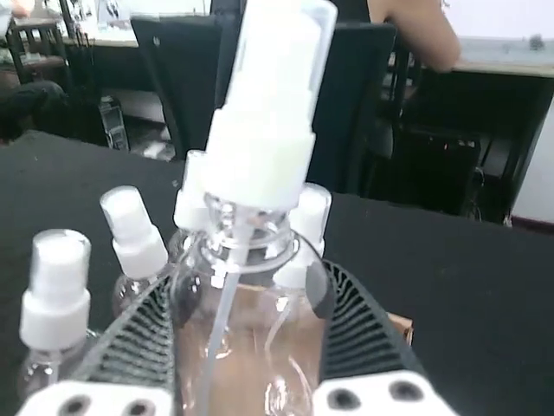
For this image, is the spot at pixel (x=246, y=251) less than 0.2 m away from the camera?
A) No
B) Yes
B

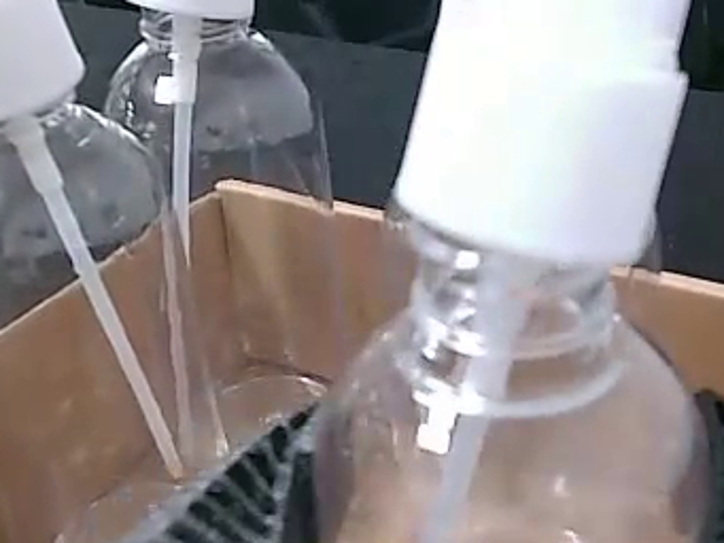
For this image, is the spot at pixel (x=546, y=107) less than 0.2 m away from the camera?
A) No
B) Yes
B

